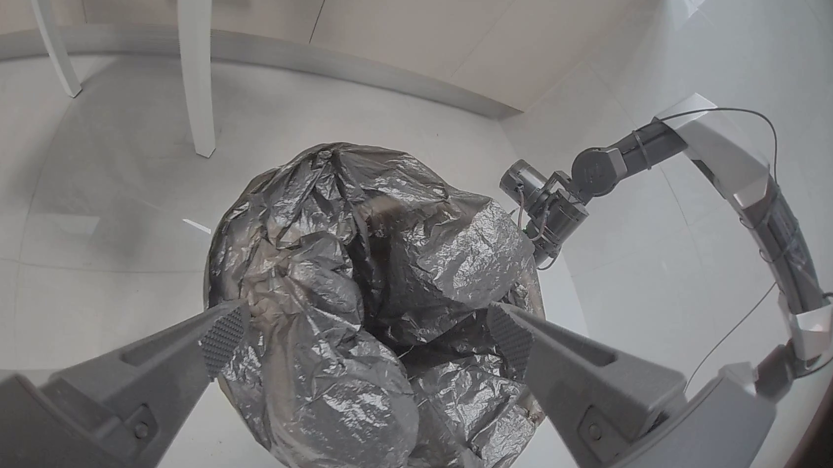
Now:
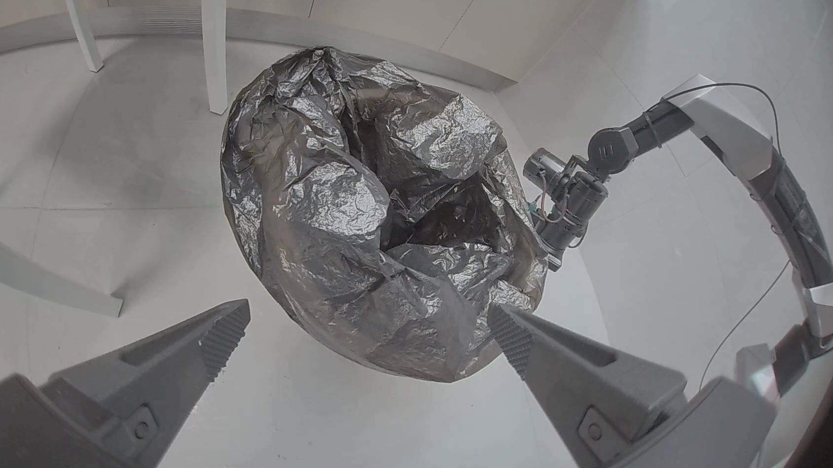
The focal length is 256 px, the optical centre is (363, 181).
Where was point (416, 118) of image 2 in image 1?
[441, 239]
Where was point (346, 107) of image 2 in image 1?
[358, 235]
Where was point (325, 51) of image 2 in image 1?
[333, 152]
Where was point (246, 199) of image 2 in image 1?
[243, 361]
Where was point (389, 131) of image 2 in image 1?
[407, 257]
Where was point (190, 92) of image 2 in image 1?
[175, 127]
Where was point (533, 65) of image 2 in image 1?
[541, 97]
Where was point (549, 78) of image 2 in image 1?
[557, 112]
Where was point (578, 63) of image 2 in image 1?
[588, 100]
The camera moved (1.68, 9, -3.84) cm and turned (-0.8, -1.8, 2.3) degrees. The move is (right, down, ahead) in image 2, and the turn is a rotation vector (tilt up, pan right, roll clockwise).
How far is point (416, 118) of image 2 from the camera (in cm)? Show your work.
Same point in image 1: (441, 239)
Lens distortion: small
Without the rotation = (441, 239) rotated by (0.8, 1.8, -2.3) degrees = (452, 232)
Parallax in y = 232 − 118 = 114 px
Pixels from centre = 232 − 181 = 51 px
Depth = (focal length × move down − pixels from centre × move ahead) ÷ parallax = (256 × 9 − 51 × (-3.84)) ÷ 114 = (2304 − (-195.84)) ÷ 114 = 2499.84 ÷ 114 = 21.9 cm
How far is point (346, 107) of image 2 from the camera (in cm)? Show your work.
Same point in image 1: (358, 235)
Lens distortion: small
Without the rotation = (358, 235) rotated by (0.8, 1.8, -2.3) degrees = (368, 231)
Parallax in y = 231 − 107 = 124 px
Pixels from centre = 231 − 181 = 50 px
Depth = (focal length × move down − pixels from centre × move ahead) ÷ parallax = (256 × 9 − 50 × (-3.84)) ÷ 124 = (2304 − (-192)) ÷ 124 = 2496 ÷ 124 = 20.1 cm
